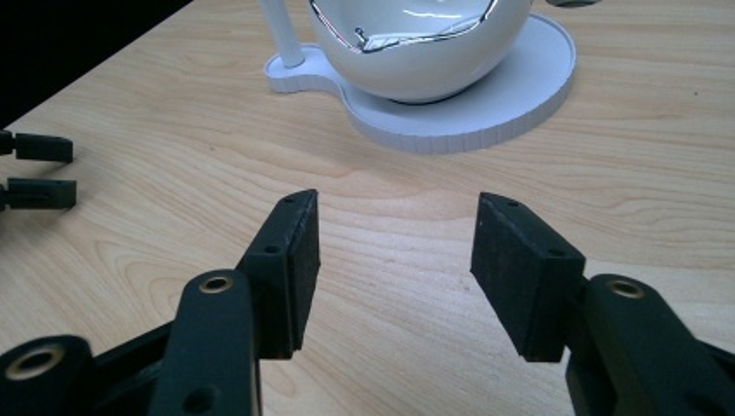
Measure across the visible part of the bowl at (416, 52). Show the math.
Physical span ≈ 10.6 cm
Edges: (325, 52), (505, 52)
Apparent span = 505 - 325 = 180 px
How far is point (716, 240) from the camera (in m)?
0.166
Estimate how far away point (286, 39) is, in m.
0.322
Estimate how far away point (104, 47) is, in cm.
62.4
